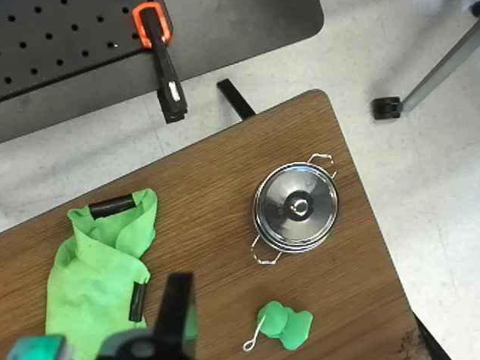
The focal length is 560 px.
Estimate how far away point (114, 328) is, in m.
0.64
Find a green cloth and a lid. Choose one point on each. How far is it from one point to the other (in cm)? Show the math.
Green cloth: at (97, 269), depth ≈ 58.5 cm
Lid: at (296, 199), depth ≈ 63.5 cm
Offset across the image ≈ 22.6 cm
Depth offset = 63.5 - 58.5 = 5.0 cm
Total distance = √(offset across the image² + depth offset²) = √(22.6² + 5.0²) = 23.1 cm
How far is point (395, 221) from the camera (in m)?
1.39
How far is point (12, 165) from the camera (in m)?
1.28
